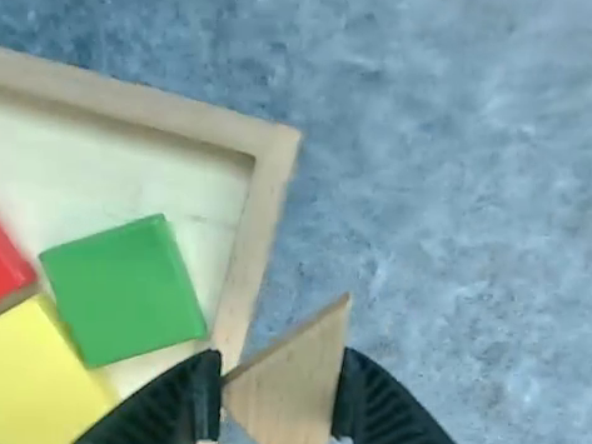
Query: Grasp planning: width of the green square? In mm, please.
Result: 36 millimeters
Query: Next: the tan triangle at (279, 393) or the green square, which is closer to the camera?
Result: The tan triangle
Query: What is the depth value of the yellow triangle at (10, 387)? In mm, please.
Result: 160 millimeters
